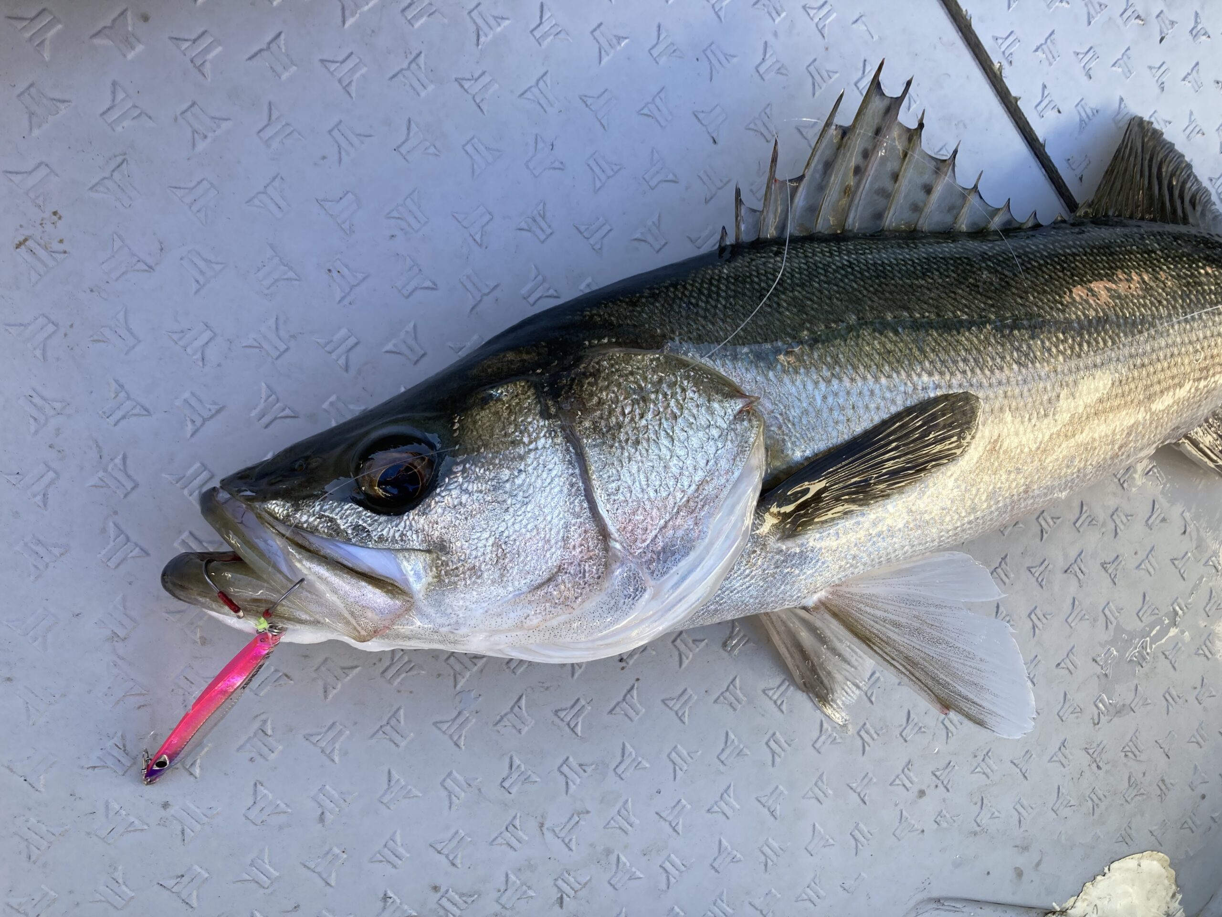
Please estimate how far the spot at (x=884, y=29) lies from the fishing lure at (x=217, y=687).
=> 30.4 centimeters
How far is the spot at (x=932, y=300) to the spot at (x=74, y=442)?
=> 24.9 centimeters
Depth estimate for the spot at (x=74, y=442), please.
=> 26.2 centimeters
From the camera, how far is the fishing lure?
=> 24.1 centimeters
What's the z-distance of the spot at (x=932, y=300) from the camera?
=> 23.0 centimeters
